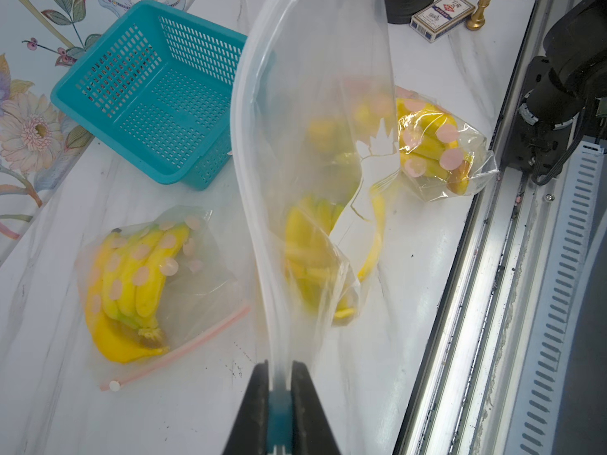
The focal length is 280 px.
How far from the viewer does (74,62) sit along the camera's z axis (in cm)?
49.4

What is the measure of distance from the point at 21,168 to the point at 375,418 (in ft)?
2.287

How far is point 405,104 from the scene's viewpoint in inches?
14.69

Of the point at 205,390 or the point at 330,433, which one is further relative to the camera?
the point at 205,390

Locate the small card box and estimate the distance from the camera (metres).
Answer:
(441, 16), 0.522 metres

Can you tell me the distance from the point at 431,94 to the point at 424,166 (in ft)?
0.647

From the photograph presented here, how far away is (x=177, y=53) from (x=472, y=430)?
2.477 feet

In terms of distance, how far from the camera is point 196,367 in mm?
381

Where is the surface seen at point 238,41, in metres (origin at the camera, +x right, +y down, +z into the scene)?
(-0.108, -0.286, 0.442)

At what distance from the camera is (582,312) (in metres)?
0.364

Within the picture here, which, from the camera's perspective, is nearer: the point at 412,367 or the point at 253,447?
the point at 253,447

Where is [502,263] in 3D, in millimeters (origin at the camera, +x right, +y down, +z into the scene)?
(261, 44, 393)

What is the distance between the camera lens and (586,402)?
0.336 meters

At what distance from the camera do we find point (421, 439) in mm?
337

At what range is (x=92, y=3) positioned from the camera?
49.4cm

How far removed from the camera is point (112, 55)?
19.76 inches

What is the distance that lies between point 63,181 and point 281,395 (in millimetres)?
653

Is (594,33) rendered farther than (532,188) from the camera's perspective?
No
